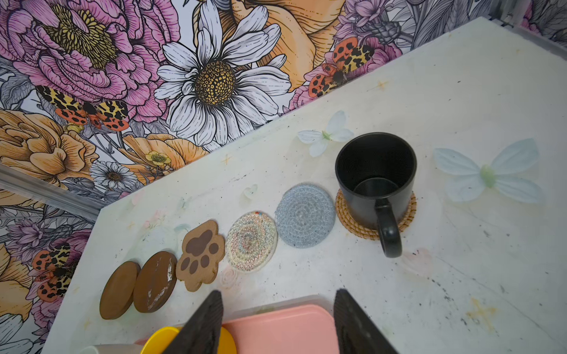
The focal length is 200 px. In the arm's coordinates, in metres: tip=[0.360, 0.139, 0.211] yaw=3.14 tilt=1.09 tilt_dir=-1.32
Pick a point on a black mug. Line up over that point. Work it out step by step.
Black mug: pixel (376, 171)
Going straight down, the gripper lands at: (346, 313)
Gap right in the picture ≈ 0.078 m
Gap up in the picture ≈ 0.162 m
Picture right, in the arm's axes = (cos(yaw), sin(yaw)) = (cos(3.14), sin(3.14)) = (-1.000, 0.002)
Picture up, in the arm's axes = (-sin(yaw), cos(yaw)) = (-0.002, -1.000)
Move = gap right × picture right + gap up × picture up = 0.078 × (-1.000, 0.002) + 0.162 × (-0.002, -1.000) = (-0.078, -0.162) m
Goal = tip + move = (0.360, 0.139) + (-0.078, -0.162) = (0.282, -0.023) m
Length of the move = √((-0.078)² + (-0.162)²) = 0.180 m
Lined up already (within 0.02 m)? 0.180 ≥ 0.02, so no
